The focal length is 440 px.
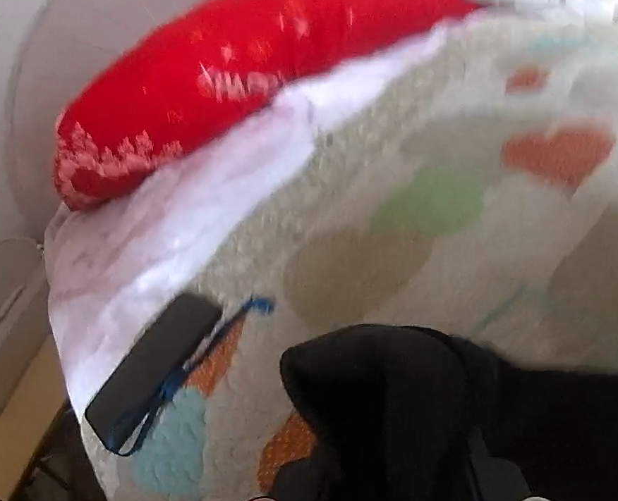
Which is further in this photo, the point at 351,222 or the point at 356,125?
the point at 356,125

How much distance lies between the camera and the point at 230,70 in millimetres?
710

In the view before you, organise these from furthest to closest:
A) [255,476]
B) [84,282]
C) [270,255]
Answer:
[84,282]
[270,255]
[255,476]

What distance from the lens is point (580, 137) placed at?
292 millimetres

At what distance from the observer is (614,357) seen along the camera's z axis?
0.547 feet

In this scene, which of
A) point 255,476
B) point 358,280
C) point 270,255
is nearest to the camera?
point 255,476

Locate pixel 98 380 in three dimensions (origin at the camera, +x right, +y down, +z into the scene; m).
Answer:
(-0.227, 0.126, 0.407)

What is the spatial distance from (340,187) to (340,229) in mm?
67

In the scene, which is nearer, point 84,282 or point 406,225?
point 406,225

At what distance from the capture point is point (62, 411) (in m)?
0.700

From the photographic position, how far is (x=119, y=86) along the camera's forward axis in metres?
0.756

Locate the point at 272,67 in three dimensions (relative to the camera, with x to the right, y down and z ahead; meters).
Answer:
(-0.072, -0.316, 0.706)

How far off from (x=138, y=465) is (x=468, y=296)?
0.278 meters

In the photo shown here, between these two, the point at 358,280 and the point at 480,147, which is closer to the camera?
the point at 358,280

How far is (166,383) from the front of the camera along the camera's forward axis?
1.122ft

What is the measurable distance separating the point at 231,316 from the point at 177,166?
1.850 ft

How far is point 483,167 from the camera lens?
32.6 centimetres

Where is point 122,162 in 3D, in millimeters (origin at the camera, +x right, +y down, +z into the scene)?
(-382, -186, 820)

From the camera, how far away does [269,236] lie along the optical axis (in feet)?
1.392

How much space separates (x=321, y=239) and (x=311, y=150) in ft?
0.577

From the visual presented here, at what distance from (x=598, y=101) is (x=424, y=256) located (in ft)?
0.734

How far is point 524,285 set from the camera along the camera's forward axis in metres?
0.227

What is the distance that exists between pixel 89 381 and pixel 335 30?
0.620 m
